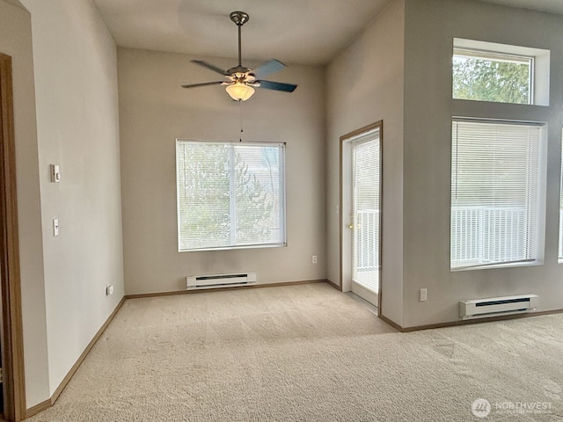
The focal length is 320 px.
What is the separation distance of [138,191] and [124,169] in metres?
0.34

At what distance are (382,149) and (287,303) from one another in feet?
7.23

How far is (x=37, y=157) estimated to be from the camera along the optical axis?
2.00m

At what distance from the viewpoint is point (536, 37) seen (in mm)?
3473

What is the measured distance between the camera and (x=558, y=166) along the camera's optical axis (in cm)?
359

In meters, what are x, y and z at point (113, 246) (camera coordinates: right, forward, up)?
(-2.00, 3.80, -0.42)

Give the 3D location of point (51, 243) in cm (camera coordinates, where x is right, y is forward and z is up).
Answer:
(-156, 216, -22)

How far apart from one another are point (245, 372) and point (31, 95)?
2.38 metres

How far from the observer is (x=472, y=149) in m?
3.42

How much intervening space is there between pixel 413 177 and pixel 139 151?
3.44 metres

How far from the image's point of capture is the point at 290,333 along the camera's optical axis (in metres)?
3.18

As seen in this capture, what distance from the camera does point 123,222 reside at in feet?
14.0

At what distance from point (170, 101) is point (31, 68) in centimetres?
248

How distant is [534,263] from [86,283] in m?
4.65

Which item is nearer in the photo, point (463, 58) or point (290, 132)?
point (463, 58)

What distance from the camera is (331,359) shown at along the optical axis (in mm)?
2660

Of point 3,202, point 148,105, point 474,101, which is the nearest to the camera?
point 3,202

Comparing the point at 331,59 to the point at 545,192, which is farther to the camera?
the point at 331,59

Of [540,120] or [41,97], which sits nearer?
[41,97]

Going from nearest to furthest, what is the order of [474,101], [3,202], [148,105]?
1. [3,202]
2. [474,101]
3. [148,105]

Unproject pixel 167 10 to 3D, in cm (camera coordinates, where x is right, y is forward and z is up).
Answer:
(-119, 334, 209)

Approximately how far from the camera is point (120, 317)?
3641mm

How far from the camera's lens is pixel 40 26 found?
6.77ft
